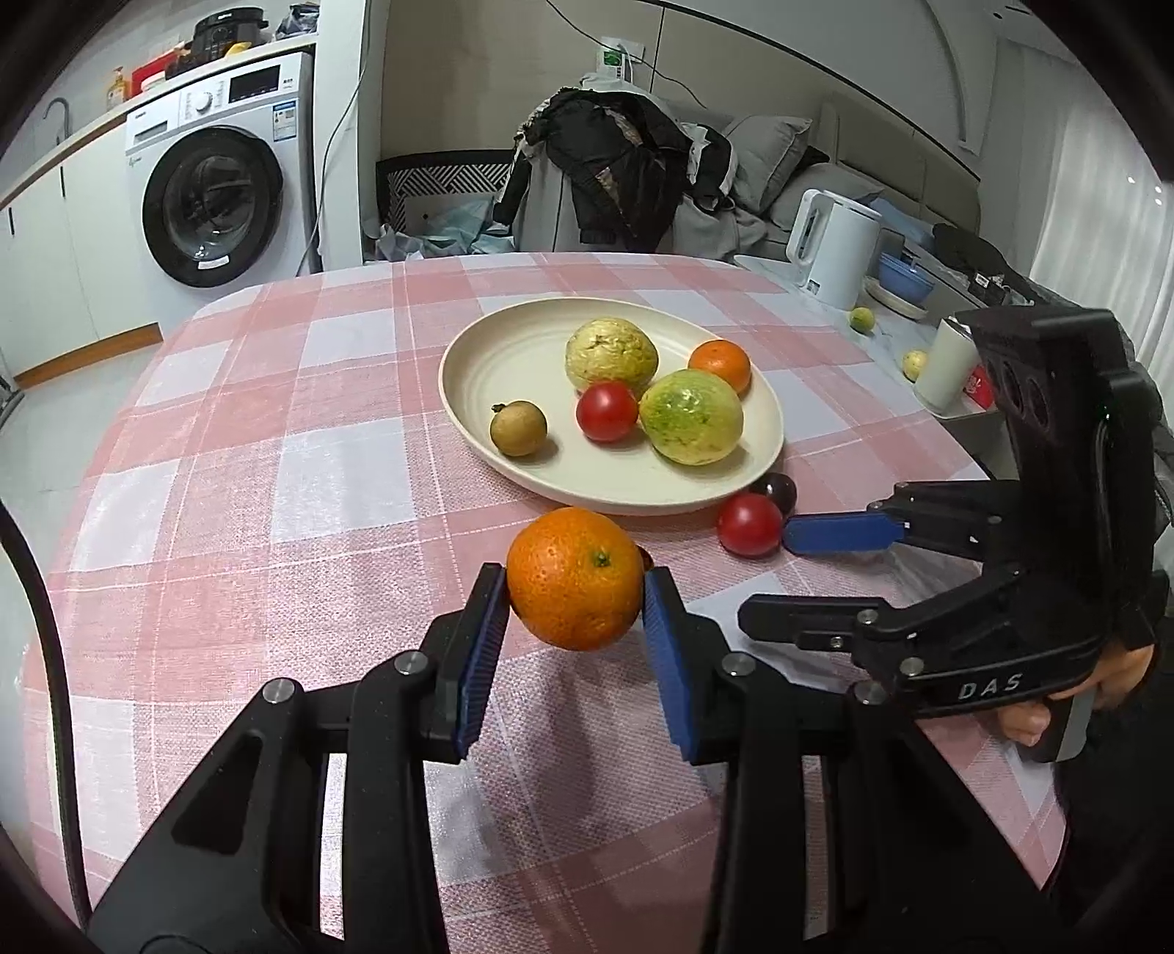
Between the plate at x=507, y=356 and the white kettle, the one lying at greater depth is the white kettle.
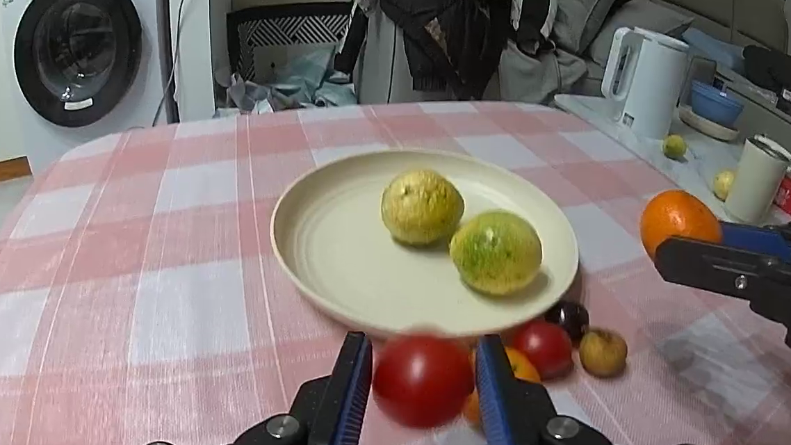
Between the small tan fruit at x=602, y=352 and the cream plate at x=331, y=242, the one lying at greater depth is the cream plate.
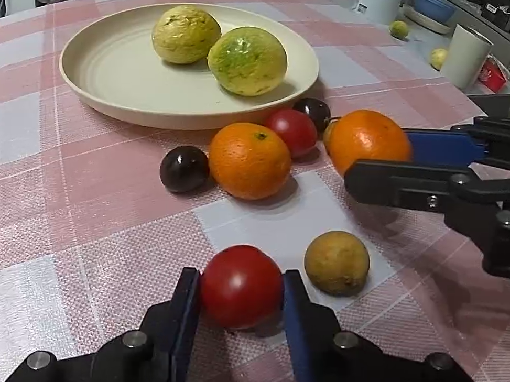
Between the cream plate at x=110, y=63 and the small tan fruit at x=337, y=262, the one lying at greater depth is the cream plate.
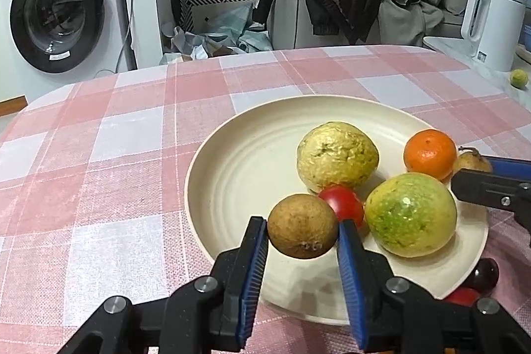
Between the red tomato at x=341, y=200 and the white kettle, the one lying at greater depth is the white kettle.
